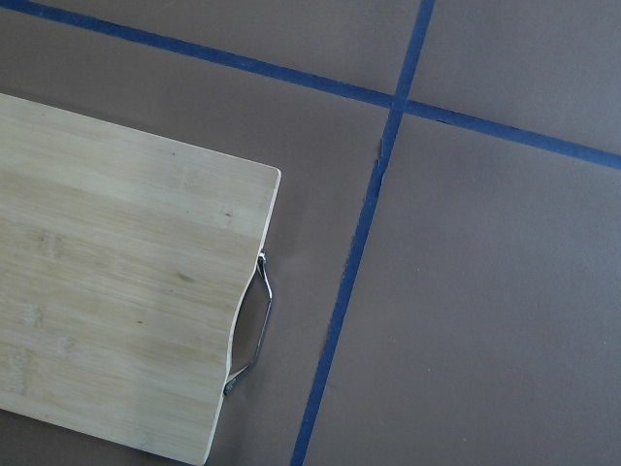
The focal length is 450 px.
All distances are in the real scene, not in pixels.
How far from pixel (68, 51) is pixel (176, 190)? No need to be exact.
6 inches

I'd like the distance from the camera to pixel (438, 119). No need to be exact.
14 inches

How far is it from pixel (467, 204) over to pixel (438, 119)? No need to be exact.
3 inches

